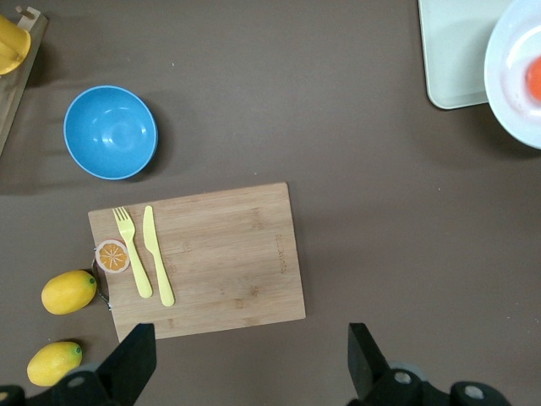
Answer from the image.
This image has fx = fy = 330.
Operator: I need to know: is the spot at pixel 43,342 over 83 centimeters from the camera?
Robot: No
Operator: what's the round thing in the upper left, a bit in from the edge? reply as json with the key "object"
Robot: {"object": "blue bowl"}
Operator: I want to know how far the board near 220,262 is from the camera. Reply in plain English.
Robot: About 54.7 centimeters from the camera.
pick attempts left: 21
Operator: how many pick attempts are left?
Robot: there are 21 pick attempts left.
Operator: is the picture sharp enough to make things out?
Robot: yeah, it's reasonably clear and the objects are easy to make out.
Operator: Give the depth of the spot at pixel 449,155 relative to the camera. Reply in plain English.
Robot: I'd say 53.7 centimeters.
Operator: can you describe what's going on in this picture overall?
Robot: a plain grey-brown surface is set with kitchen things, including a wooden cutting board holding a yellow fork, a yellow knife and a citrus slice. there are two lemons, a blue bowl, a pale tray with a white bowl by it, and part of another wooden piece with a yellow item on it. two dark gripper fingers poke in at the bottom.
